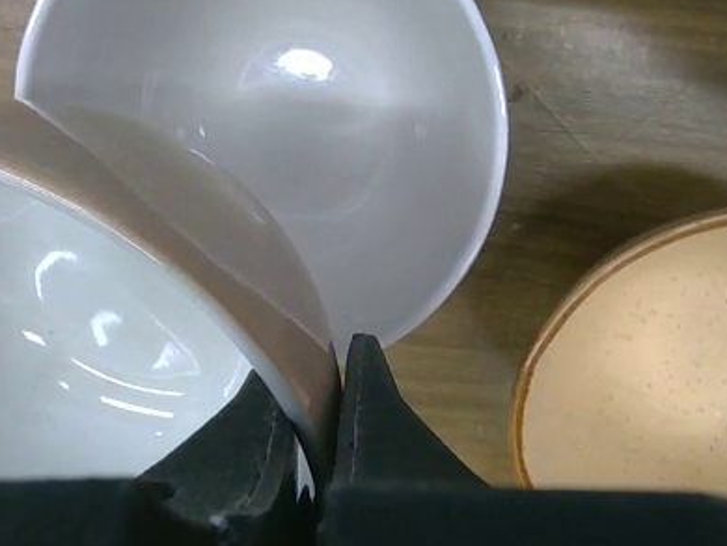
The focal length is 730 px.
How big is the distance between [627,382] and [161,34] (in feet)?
0.582

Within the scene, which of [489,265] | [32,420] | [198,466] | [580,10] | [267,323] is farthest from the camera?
[489,265]

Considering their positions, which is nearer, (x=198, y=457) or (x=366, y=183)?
(x=198, y=457)

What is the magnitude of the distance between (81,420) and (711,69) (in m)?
0.192

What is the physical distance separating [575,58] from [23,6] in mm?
172

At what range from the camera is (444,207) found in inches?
8.57

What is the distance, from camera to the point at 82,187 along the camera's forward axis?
9.3cm

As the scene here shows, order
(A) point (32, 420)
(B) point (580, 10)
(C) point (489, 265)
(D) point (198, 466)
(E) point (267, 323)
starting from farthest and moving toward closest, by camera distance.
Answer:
(C) point (489, 265) > (B) point (580, 10) > (A) point (32, 420) > (E) point (267, 323) > (D) point (198, 466)

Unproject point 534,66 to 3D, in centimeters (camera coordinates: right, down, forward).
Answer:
(5.0, -6.1, 21.4)

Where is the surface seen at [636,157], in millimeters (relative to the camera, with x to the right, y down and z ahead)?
(82, -35, 218)

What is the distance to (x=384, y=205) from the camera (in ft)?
0.744

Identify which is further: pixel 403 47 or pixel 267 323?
pixel 403 47

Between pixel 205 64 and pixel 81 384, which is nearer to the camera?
pixel 81 384

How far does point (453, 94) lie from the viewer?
208mm

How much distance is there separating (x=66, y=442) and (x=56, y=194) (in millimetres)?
90

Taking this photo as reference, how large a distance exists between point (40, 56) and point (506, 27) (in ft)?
0.450

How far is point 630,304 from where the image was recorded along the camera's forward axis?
220 millimetres

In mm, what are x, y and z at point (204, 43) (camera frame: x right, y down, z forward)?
(-48, -69, 218)

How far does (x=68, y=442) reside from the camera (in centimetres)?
16.1

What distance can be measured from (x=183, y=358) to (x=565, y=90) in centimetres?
13.4

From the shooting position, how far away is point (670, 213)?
0.222 m

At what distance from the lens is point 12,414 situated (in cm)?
15.9

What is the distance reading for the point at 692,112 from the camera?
21.2 centimetres
